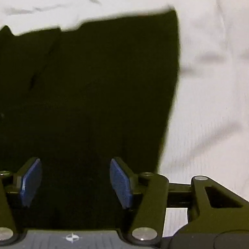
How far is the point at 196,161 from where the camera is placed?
0.785ft

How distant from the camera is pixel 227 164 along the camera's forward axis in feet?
0.753

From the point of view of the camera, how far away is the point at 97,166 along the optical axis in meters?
0.231

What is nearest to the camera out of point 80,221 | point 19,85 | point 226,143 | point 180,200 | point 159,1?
point 180,200

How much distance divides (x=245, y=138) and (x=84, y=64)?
25.2 cm

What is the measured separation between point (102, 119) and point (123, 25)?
226 mm

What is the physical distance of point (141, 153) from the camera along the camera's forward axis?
233 millimetres

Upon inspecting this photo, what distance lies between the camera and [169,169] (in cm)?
23.8

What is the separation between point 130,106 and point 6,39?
1.201 ft

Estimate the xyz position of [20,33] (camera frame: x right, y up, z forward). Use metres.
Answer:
(-0.232, 0.207, 0.484)

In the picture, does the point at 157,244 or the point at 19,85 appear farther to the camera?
the point at 19,85

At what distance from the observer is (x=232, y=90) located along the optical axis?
302mm

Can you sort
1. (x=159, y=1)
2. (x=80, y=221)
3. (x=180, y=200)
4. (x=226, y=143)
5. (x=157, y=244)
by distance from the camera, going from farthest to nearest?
(x=159, y=1) → (x=226, y=143) → (x=80, y=221) → (x=180, y=200) → (x=157, y=244)

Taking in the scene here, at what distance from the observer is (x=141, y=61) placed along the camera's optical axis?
1.113 ft

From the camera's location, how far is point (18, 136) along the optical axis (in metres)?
0.265

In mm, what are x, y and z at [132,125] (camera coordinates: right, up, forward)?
(9, -1, 257)

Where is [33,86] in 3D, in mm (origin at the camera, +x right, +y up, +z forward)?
(-137, 57, 343)

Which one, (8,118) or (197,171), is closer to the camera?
(197,171)

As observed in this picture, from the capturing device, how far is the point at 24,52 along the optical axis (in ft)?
1.367

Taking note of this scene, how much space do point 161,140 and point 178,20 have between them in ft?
0.944

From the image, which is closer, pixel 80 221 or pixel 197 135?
pixel 80 221

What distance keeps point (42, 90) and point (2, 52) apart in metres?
0.190
